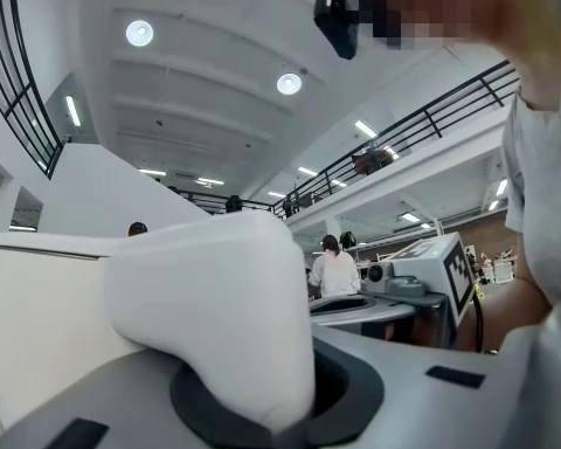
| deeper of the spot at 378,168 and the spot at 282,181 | The spot at 282,181. |
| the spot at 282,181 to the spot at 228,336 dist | 6.48 m. |
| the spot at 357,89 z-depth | 3.59 m. |
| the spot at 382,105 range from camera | 3.73 m. |
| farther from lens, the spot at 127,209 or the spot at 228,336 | The spot at 127,209. |
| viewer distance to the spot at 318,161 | 5.67 m. |
